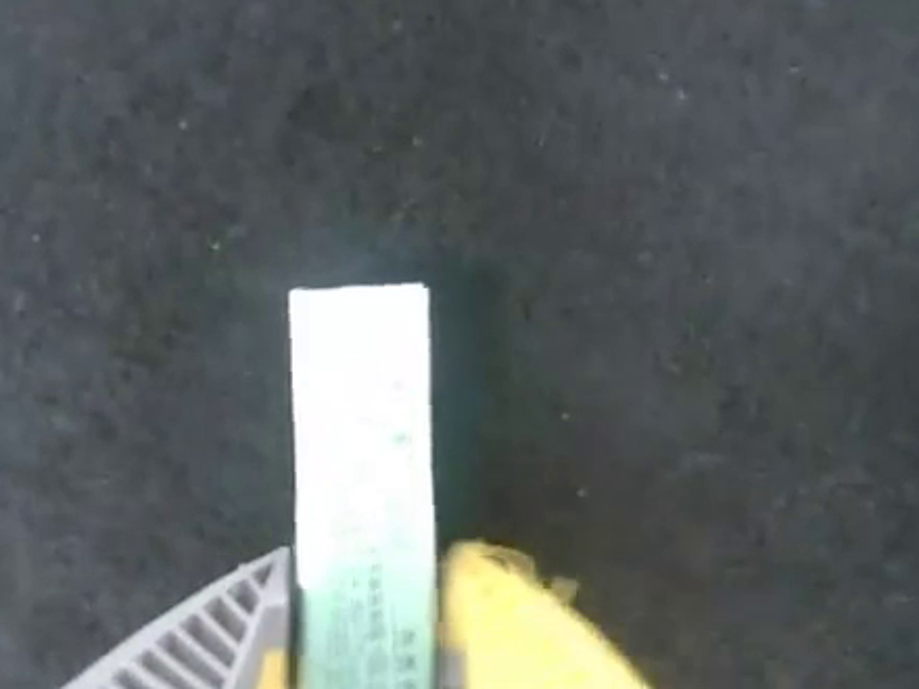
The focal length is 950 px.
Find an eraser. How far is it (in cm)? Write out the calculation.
Pixel: (362, 429)
Opposite edges: (295, 542), (435, 541)
Size in pixels = √((435 − 295)² + (542 − 541)²) = 140 px
Actual size ≈ 1.7 cm
Distance = focal length × actual size ÷ size in pixels = 950 × 1.7 ÷ 140 = 11.5 cm
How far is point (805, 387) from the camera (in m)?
0.13
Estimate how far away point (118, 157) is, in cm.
12.7
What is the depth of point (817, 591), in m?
0.13
